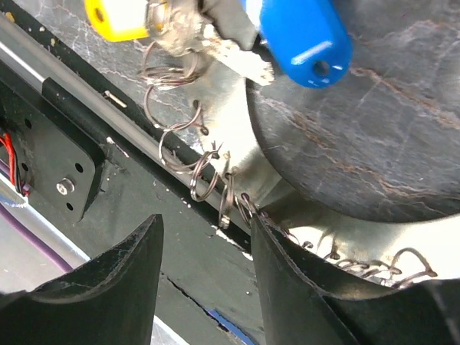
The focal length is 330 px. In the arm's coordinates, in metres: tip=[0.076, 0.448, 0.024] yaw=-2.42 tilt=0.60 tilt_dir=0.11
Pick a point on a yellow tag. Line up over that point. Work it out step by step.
Yellow tag: pixel (116, 14)
Spot straight below the gripper: (221, 206)
Offset right in the image ≈ -0.044 m
Offset up in the image ≈ 0.083 m
Image right, in the arm's axes = (cos(yaw), sin(yaw)) = (cos(-2.42), sin(-2.42)) = (-0.751, -0.661)
Image up, in the arm's axes = (-sin(yaw), cos(yaw)) = (0.661, -0.751)
Move = offset right × image right + offset up × image up = -0.044 × (-0.751, -0.661) + 0.083 × (0.661, -0.751) = (0.088, -0.033) m
New position = tip + move = (0.076, 0.448) + (0.088, -0.033) = (0.164, 0.415) m
Length of the move = √(0.088² + (-0.033)²) = 0.094 m
Lined up to begin with (within 0.02 m)? 0.094 ≥ 0.02, so no
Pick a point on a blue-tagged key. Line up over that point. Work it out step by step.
Blue-tagged key: pixel (300, 26)
Spot straight below the gripper: (221, 206)
Offset right in the image ≈ 0.032 m
Offset up in the image ≈ 0.084 m
Image right, in the arm's axes = (cos(yaw), sin(yaw)) = (cos(-2.42), sin(-2.42)) = (-0.751, -0.661)
Image up, in the arm's axes = (-sin(yaw), cos(yaw)) = (0.661, -0.751)
Move = offset right × image right + offset up × image up = 0.032 × (-0.751, -0.661) + 0.084 × (0.661, -0.751) = (0.031, -0.084) m
New position = tip + move = (0.076, 0.448) + (0.031, -0.084) = (0.107, 0.364) m
Length of the move = √(0.031² + (-0.084)²) = 0.090 m
Lined up to begin with (within 0.02 m)? 0.090 ≥ 0.02, so no
